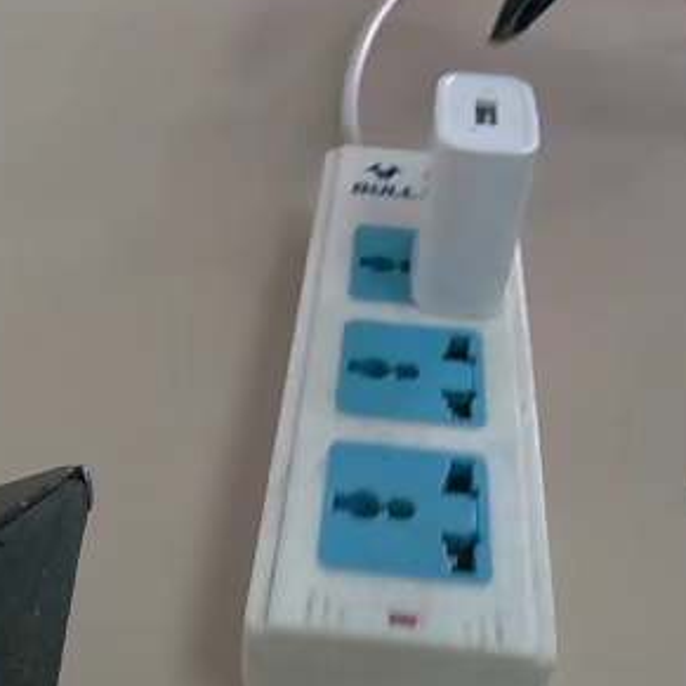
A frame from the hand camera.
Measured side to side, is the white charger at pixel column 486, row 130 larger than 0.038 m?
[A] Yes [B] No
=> B
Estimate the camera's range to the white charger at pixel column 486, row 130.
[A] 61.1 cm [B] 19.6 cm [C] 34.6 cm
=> B
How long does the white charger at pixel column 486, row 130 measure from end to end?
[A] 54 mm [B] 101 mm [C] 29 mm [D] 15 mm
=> A
